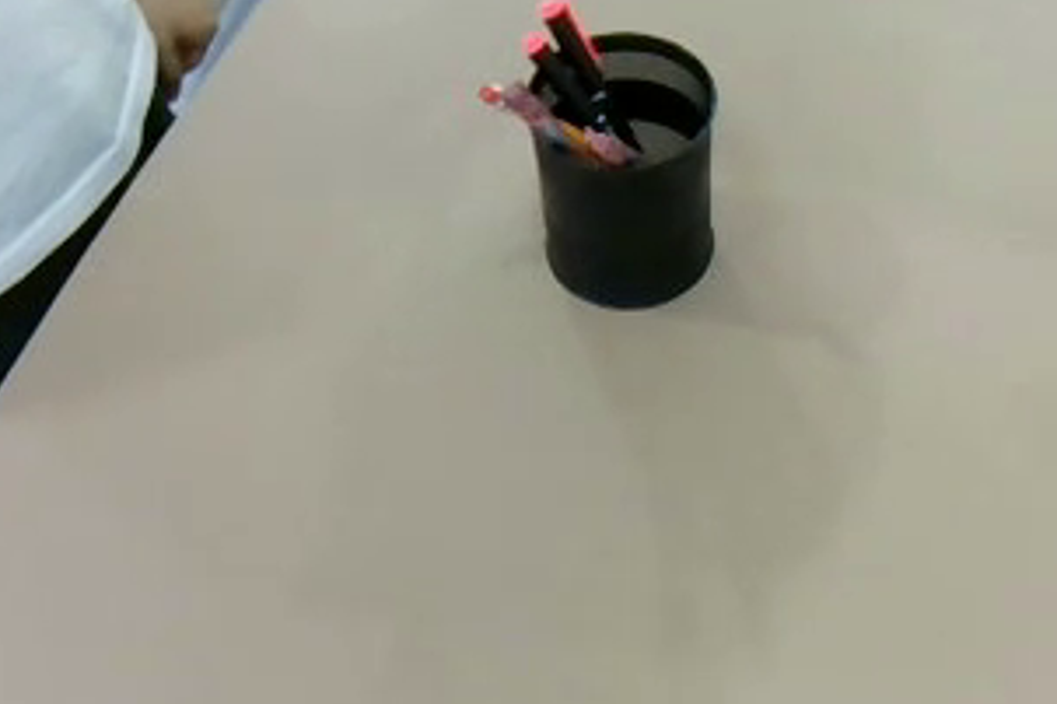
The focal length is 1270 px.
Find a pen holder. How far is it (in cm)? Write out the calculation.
Location: (628, 225)
Edge pixels: (620, 306), (626, 37)
Span in the image = √((626 − 620)² + (306 − 37)²) = 269 px
Actual span ≈ 12.5 cm
Distance = focal length × actual span / span in the image = 1270 × 12.5 / 269 = 59.0 cm
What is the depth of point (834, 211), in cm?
60.1
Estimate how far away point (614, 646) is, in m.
0.518
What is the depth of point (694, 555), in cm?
53.1
